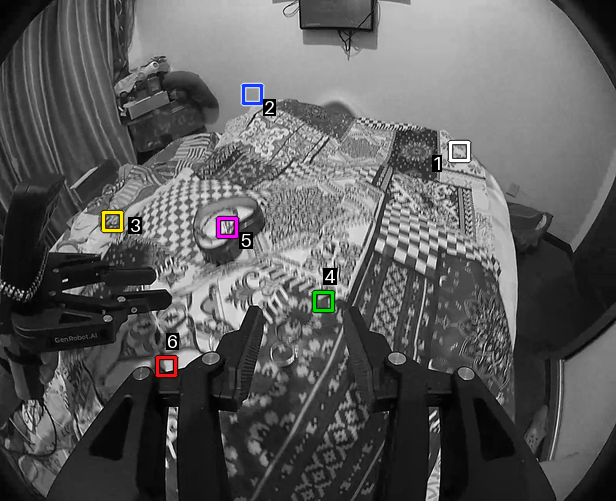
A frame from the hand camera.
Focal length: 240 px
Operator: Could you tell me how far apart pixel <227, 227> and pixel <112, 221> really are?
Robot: Close to 26 inches.
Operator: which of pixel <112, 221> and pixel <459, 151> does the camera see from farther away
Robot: I'd go with pixel <112, 221>.
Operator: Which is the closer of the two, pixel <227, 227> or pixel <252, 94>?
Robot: It looks like pixel <227, 227> is nearer.
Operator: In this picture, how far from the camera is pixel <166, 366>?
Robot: It's roughly 6 inches from the lens.
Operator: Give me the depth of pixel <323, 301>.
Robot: 9 inches from the camera.
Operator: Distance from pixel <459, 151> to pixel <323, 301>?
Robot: Roughly 24 inches in a straight line.
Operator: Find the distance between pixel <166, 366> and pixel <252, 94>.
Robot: Best guess: 65 inches.
